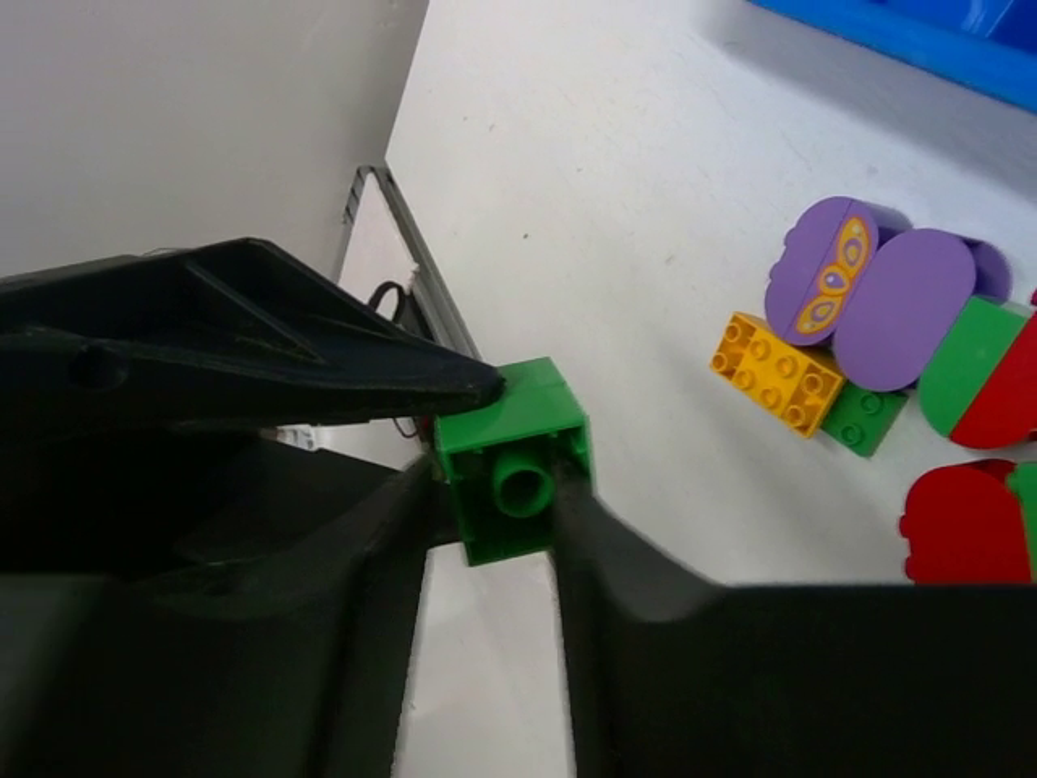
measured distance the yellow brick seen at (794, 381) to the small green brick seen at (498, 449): 19 centimeters
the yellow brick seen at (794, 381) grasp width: 3 centimeters
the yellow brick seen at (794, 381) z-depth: 28 centimeters
